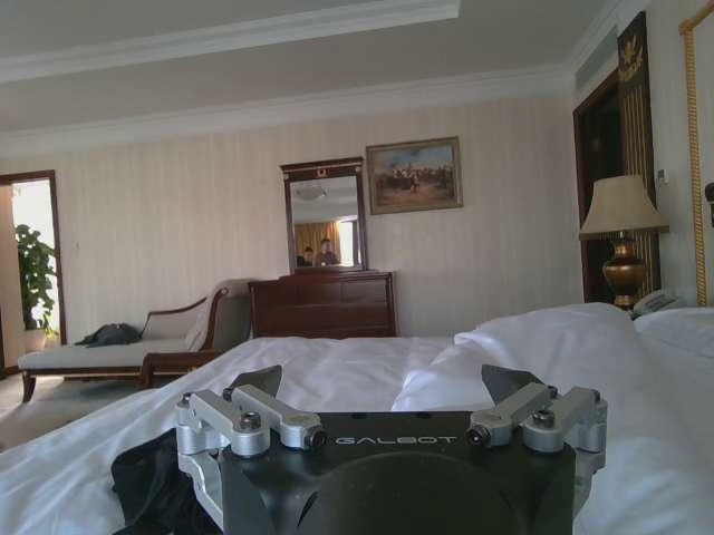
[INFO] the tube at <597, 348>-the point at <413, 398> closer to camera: Not in view.
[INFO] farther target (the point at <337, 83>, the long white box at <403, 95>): Not in view.
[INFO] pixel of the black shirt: <151, 485>
